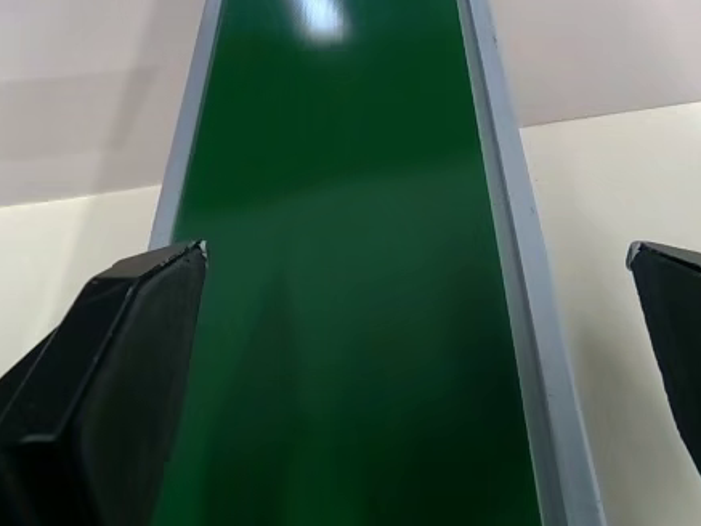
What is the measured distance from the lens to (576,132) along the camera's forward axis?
230 mm

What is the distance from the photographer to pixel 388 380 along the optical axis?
0.368 ft

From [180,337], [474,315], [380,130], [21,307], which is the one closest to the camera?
[180,337]

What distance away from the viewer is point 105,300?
0.248 ft

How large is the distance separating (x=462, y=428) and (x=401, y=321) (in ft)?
0.075

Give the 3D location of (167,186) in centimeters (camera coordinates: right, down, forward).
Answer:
(-4.6, -1.9, 16.0)

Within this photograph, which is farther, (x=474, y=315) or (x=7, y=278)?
(x=7, y=278)

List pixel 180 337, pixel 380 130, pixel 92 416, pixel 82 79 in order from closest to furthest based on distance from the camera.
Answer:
1. pixel 92 416
2. pixel 180 337
3. pixel 380 130
4. pixel 82 79

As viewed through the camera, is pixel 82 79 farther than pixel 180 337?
Yes

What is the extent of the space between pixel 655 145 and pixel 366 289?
5.93 inches

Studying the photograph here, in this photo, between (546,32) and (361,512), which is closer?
(361,512)

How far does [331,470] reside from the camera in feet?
0.343

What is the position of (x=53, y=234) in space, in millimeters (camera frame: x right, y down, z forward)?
(-121, -12, 258)

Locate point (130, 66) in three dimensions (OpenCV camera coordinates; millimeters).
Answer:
(-107, -96, 305)

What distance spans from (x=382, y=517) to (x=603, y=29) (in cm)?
23.6

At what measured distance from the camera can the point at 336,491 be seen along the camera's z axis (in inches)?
4.05

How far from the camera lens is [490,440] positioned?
0.338 ft

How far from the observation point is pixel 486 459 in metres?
0.102

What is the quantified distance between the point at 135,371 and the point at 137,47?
281mm

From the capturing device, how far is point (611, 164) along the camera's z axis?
21.8 centimetres

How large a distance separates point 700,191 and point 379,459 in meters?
0.161

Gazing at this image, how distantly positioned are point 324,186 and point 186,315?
0.053m

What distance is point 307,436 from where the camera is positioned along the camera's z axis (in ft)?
0.355
